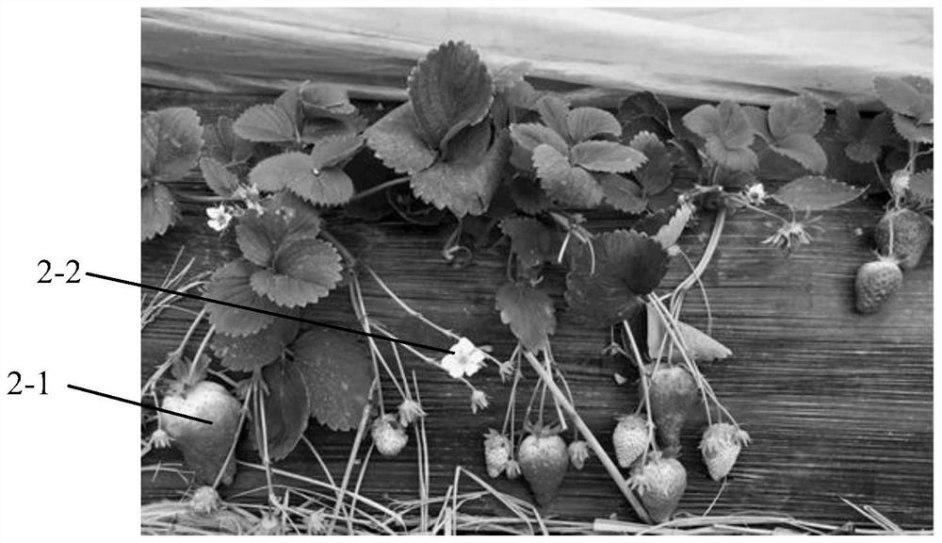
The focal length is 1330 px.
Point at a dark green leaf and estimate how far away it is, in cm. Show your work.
Location: (334, 376)
Edge pixels: (321, 328), (349, 429)
Apparent span = √((349 - 321)² + (429 - 328)²) = 105 px
Actual span ≈ 5.1 cm
Depth = focal length · actual span / apparent span = 1330 · 5.1 / 105 = 64.6 cm
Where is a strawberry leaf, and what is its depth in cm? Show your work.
Location: (449, 91)
Edge pixels: (431, 147), (465, 43)
Apparent span = √((465 - 431)² + (147 - 43)²) = 109 px
Actual span ≈ 5.1 cm
Depth = focal length · actual span / apparent span = 1330 · 5.1 / 109 = 62.2 cm
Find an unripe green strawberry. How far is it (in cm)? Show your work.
Location: (203, 435)
Edge pixels: (190, 386), (223, 484)
Apparent span = √((223 - 190)² + (484 - 386)²) = 103 px
Actual span ≈ 5.0 cm
Depth = focal length · actual span / apparent span = 1330 · 5.0 / 103 = 64.6 cm
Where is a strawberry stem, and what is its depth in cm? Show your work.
Location: (588, 436)
Edge pixels: (527, 352), (650, 521)
Apparent span = √((650 - 527)² + (521 - 352)²) = 209 px
Actual span ≈ 10.3 cm
Depth = focal length · actual span / apparent span = 1330 · 10.3 / 209 = 65.5 cm
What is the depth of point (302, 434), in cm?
66.1
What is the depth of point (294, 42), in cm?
67.3
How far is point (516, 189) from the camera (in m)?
0.643
